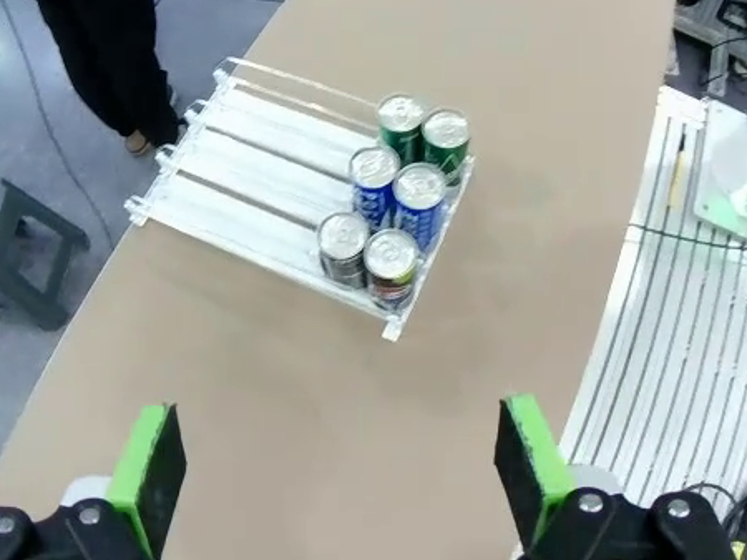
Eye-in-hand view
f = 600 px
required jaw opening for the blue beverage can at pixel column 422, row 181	47 mm
